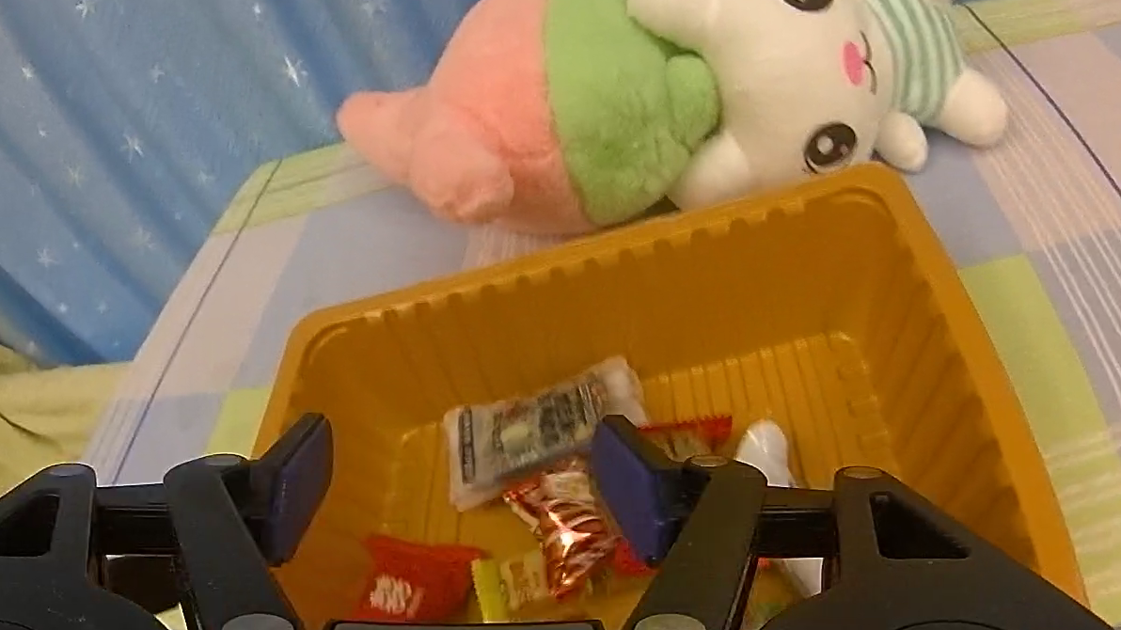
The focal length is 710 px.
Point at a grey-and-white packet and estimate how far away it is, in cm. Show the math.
Position in the image: (530, 428)
Edge pixels: (449, 463), (641, 401)
Apparent span = √((641 − 449)² + (463 − 401)²) = 202 px
True span ≈ 8.4 cm
Distance from the camera = focal length × true span / apparent span = 710 × 8.4 / 202 = 29.5 cm
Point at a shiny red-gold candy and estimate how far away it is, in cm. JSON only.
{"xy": [563, 535], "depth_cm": 23.4}
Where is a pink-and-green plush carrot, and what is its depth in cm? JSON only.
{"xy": [541, 107], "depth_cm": 31.0}
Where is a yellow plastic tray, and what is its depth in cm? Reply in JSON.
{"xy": [963, 362], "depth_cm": 17.1}
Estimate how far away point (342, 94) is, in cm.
62.7
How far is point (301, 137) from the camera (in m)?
0.66
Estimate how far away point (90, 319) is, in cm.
100.5
